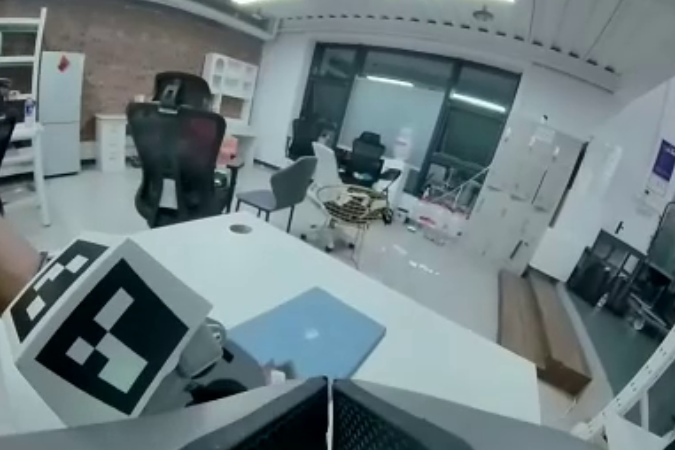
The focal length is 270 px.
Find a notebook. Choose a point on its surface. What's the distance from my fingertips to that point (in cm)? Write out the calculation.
Where the fingertips would meet: pixel (313, 374), depth ≈ 10.7 cm
Notebook: pixel (312, 333), depth ≈ 37.8 cm
Ahead = object depth − fingertip depth = 37.8 − 10.7 = 27.1 cm
Right of the fingertips ≈ -1.8 cm
Down from the fingertips ≈ 7.0 cm
Distance = √(ahead² + right² + down²) = √(27.1² + (-1.8)² + 7.0²) = 28.0 cm
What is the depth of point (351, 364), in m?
0.35
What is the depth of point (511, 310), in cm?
211.9
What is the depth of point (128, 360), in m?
0.09
